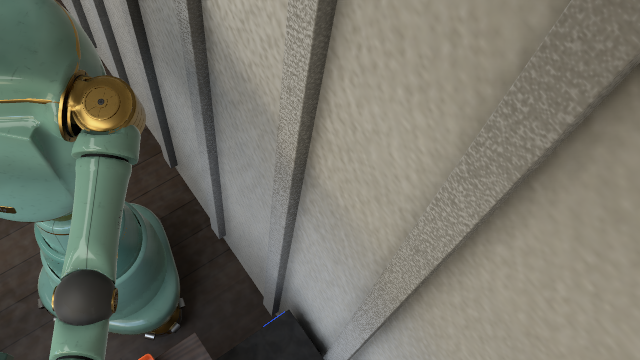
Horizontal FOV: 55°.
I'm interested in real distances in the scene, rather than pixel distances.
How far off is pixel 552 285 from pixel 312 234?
71.7 cm

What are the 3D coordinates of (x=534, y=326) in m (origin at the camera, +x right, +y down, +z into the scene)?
(0.255, 0.174, 0.726)

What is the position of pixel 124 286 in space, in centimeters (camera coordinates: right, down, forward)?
(-58.5, 31.9, 183.2)

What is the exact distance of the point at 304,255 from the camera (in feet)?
4.819

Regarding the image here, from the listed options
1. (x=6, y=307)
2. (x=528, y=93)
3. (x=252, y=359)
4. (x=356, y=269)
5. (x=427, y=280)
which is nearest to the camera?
(x=528, y=93)

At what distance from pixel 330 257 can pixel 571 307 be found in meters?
0.696

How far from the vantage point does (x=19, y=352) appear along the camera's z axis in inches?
86.11

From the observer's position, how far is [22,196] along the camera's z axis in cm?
118.8

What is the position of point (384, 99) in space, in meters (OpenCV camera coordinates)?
(0.079, -0.098, 0.746)

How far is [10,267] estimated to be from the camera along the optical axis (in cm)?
230.9

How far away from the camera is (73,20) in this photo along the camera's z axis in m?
1.057

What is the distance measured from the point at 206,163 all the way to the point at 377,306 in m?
0.818

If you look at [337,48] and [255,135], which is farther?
[255,135]

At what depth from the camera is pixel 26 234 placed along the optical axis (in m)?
2.367

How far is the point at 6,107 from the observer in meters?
0.982

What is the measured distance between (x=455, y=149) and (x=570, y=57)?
0.249 meters

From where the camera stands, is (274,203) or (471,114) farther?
(274,203)

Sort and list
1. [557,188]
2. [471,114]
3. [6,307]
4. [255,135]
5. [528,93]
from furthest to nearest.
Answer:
[6,307] → [255,135] → [471,114] → [557,188] → [528,93]

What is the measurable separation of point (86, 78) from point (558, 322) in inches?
31.50

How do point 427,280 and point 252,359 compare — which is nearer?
point 427,280

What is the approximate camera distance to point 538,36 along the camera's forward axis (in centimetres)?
48.5

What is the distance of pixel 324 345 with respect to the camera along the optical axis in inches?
71.85

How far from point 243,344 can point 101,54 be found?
58.24 inches
